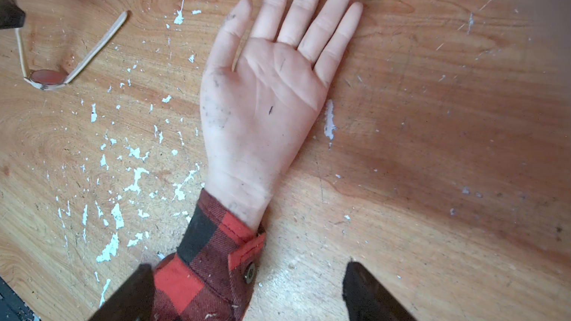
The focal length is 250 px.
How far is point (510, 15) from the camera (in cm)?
15.6
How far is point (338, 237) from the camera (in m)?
0.181
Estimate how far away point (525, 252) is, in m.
0.144
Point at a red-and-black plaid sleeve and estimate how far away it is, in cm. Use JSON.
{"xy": [205, 276], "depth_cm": 16.0}
